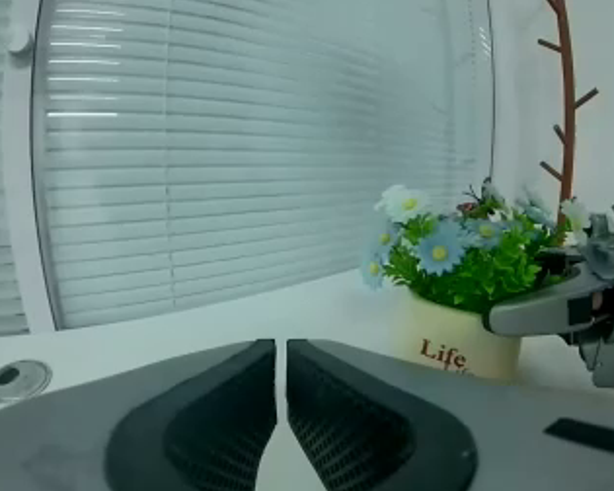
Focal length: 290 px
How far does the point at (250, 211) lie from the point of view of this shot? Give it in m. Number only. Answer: 0.405
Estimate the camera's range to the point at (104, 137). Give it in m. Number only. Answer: 0.264
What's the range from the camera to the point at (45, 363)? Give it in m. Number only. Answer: 0.261
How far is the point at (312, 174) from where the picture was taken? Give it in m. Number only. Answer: 0.450
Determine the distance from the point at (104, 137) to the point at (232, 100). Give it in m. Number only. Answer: 0.166
